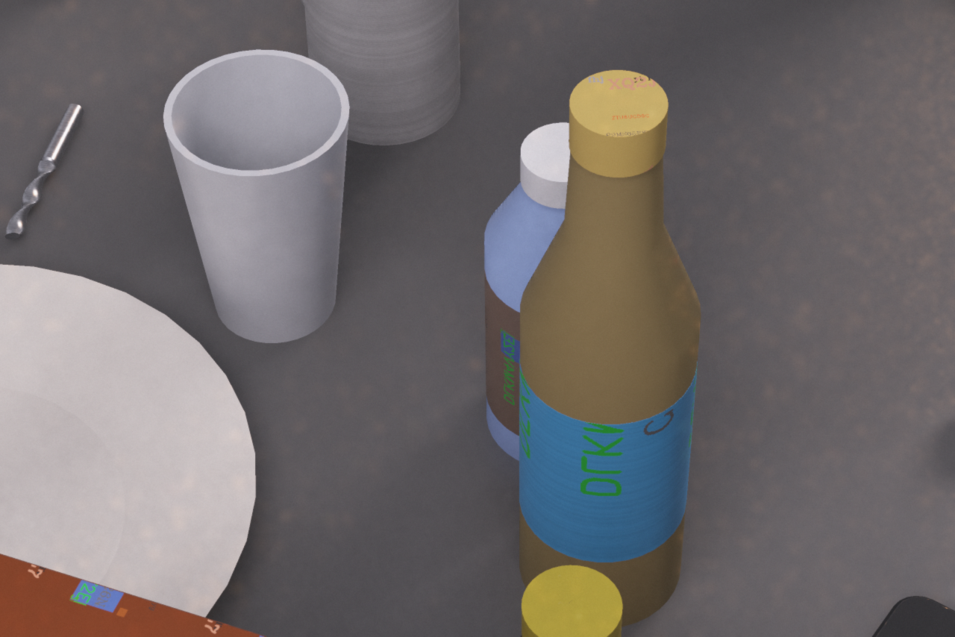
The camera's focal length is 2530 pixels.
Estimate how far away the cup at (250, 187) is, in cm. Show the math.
Real size ≈ 11.7 cm
Endpoints: (240, 335), (260, 50)
Size in the image = √((260 - 240)² + (335 - 50)²) = 286 px
Depth = focal length × real size / size in the image = 2530 × 11.7 / 286 = 103.5 cm
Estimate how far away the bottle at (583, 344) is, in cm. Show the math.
Real size ≈ 5.8 cm
Endpoints: (520, 340), (697, 353)
Size in the image = √((697 - 520)² + (353 - 340)²) = 177 px
Depth = focal length × real size / size in the image = 2530 × 5.8 / 177 = 82.9 cm
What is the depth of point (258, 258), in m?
0.971
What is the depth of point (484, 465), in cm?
97.2
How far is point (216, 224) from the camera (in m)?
0.962
